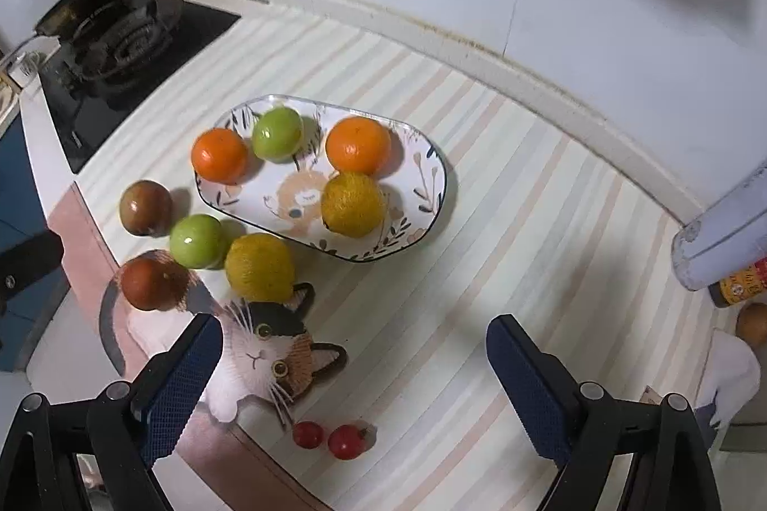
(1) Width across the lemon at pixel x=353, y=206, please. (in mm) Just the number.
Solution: 56
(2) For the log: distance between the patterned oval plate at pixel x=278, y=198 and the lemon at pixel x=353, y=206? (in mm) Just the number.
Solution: 106
